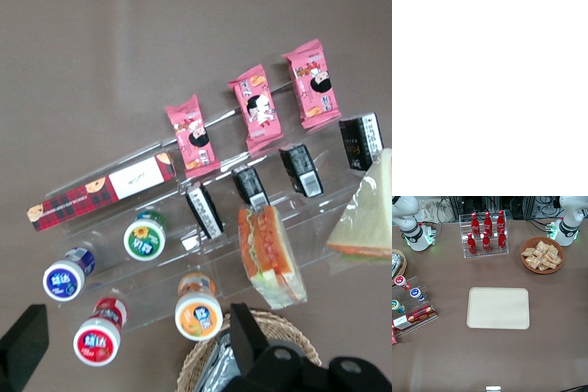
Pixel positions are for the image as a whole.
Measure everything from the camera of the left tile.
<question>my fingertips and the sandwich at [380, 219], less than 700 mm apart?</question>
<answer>yes</answer>
